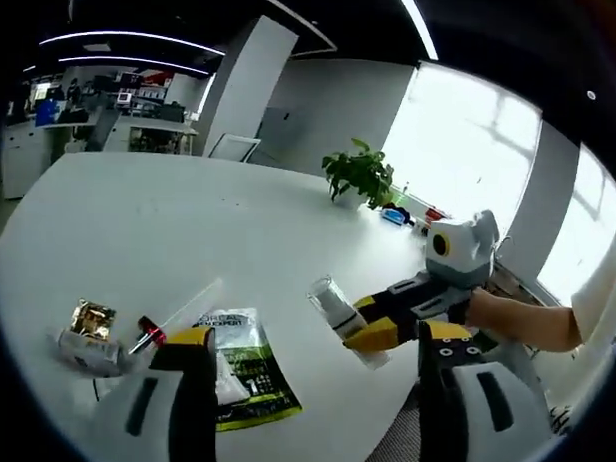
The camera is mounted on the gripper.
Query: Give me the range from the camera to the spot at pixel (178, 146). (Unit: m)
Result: 2.939 metres, roughly.
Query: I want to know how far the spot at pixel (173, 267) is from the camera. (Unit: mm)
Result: About 285 millimetres from the camera.
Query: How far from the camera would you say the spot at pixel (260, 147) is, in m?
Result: Approximately 3.563 metres.
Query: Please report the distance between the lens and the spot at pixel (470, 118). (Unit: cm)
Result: It's roughly 162.0 centimetres from the lens.
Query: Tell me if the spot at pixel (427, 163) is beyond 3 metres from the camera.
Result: Nope.
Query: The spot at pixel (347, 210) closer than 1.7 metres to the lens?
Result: Yep.
